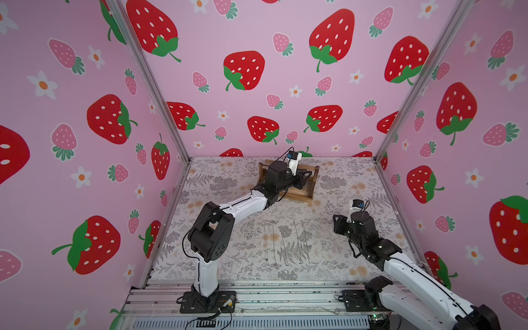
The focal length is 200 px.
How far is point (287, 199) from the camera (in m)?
1.049
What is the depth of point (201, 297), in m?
0.632
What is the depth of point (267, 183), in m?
0.721
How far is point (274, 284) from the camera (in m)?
0.818
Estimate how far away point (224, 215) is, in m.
0.533
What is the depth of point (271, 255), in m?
0.868
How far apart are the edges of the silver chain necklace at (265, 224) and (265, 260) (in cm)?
16.4
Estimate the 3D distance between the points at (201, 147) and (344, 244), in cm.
93.6
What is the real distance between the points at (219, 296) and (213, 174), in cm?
63.4
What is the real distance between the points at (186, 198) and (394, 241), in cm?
102.9
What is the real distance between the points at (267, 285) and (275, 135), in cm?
75.9
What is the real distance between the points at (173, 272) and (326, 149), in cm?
101.6
